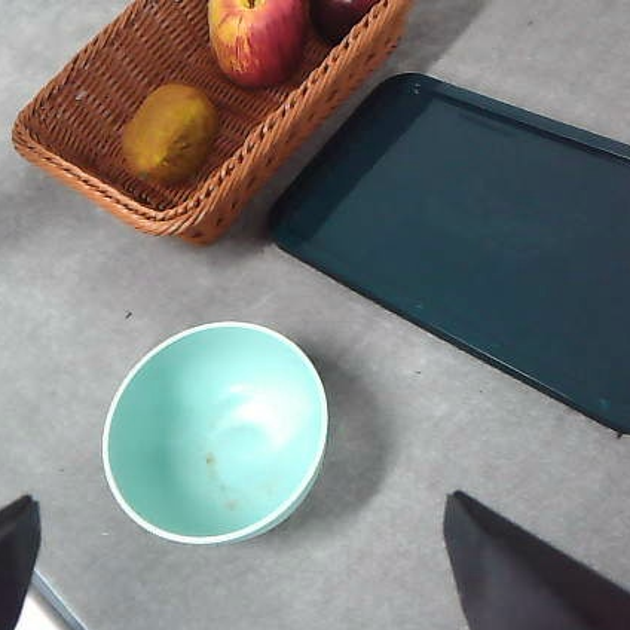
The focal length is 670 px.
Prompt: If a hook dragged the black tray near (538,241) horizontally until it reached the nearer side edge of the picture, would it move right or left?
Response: right

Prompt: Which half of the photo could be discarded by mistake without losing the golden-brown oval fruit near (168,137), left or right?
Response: right

